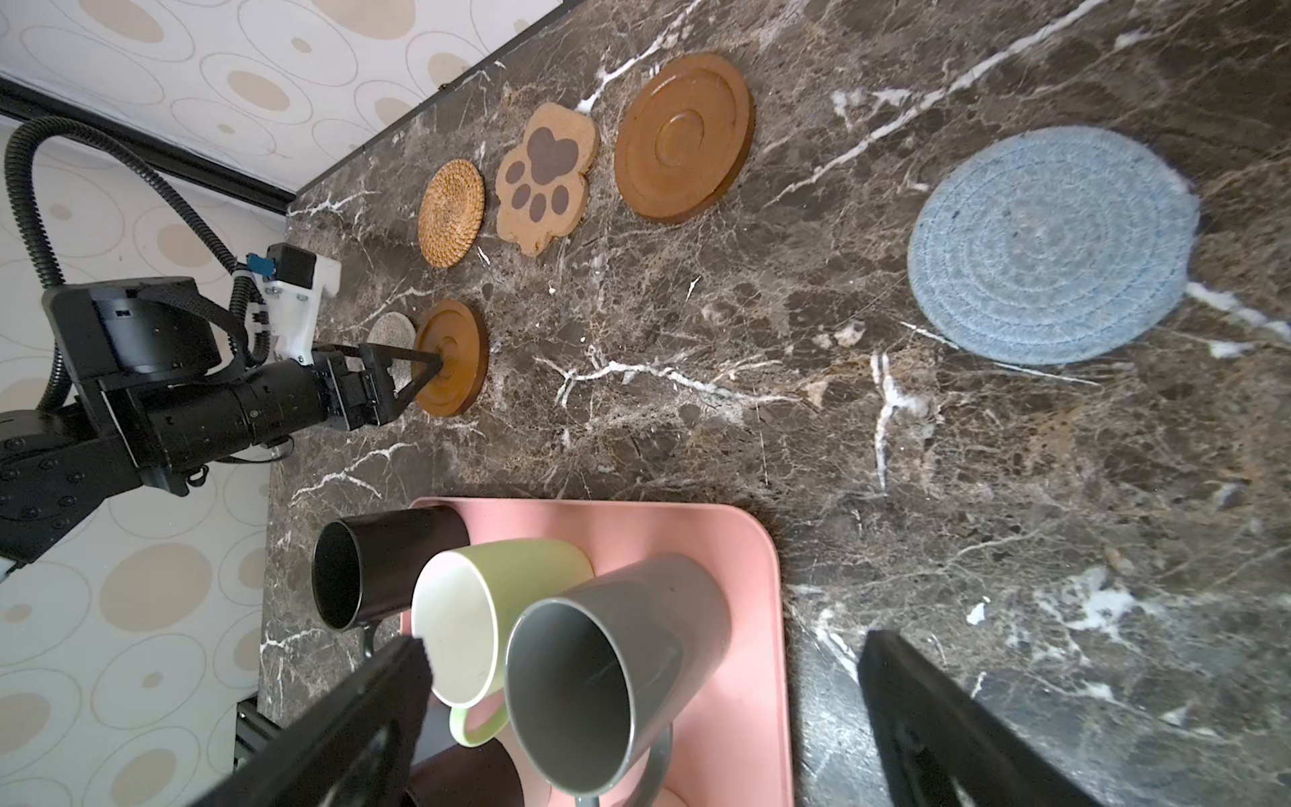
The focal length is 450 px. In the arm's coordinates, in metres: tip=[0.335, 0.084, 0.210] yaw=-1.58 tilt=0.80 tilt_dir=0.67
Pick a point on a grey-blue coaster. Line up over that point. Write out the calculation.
Grey-blue coaster: at (1051, 244)
Going straight down, the gripper lands at: (825, 532)
Gap right in the picture ≈ 0.109 m
Gap up in the picture ≈ 0.133 m
Picture right, in the arm's axes = (cos(yaw), sin(yaw)) = (cos(-1.58), sin(-1.58)) = (-0.009, -1.000)
Picture up, in the arm's axes = (-sin(yaw), cos(yaw)) = (1.000, -0.009)
Move = gap right · picture right + gap up · picture up = 0.109 · (-0.009, -1.000) + 0.133 · (1.000, -0.009) = (0.132, -0.110) m
Goal = tip + move = (0.335, 0.084) + (0.132, -0.110) = (0.467, -0.026) m
Distance to move = √(0.132² + (-0.110)²) = 0.172 m
Lined up before the move (within 0.02 m)? 0.172 ≥ 0.02, so no
